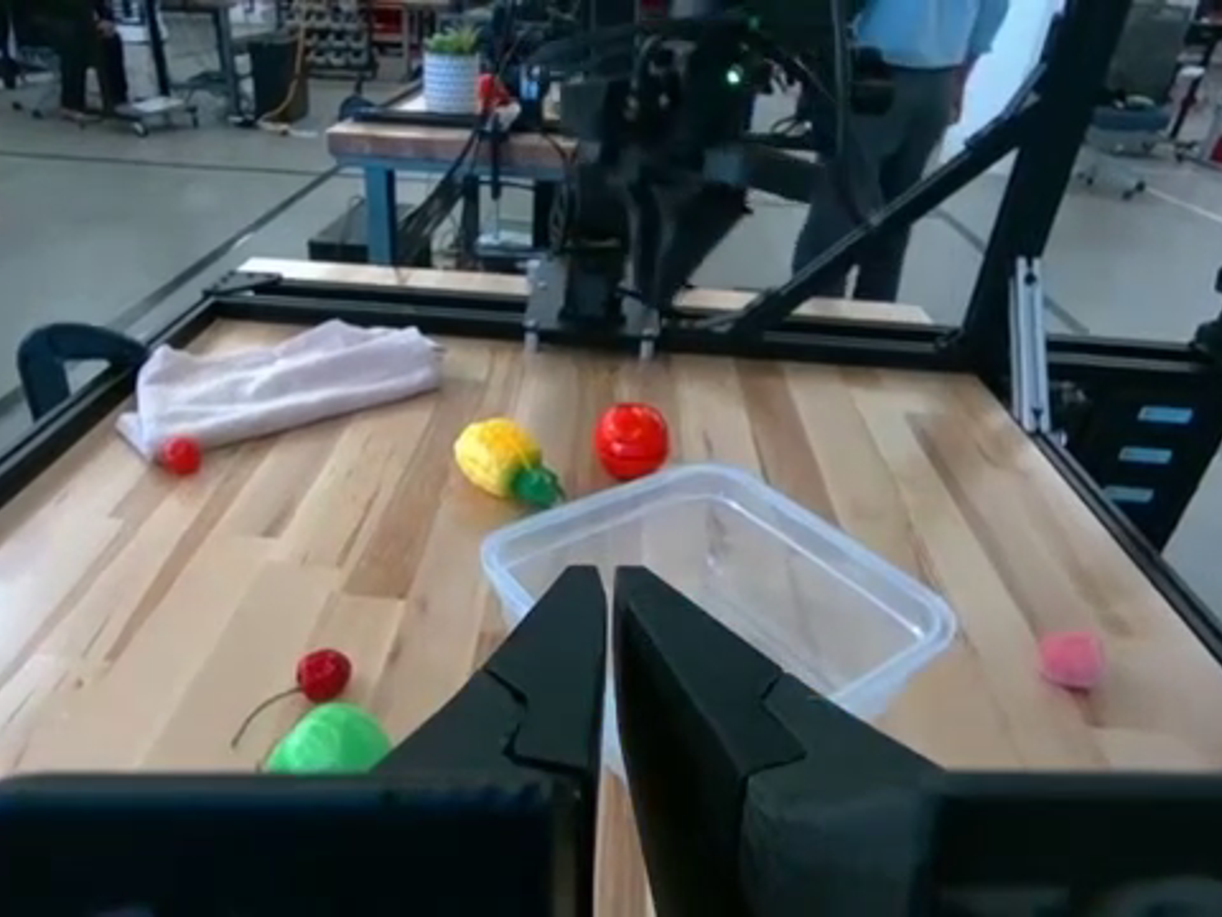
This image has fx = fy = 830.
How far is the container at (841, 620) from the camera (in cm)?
38.9
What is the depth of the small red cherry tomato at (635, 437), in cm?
57.2
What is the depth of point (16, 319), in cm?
292.3
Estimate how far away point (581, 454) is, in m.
0.61
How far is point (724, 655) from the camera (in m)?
0.08
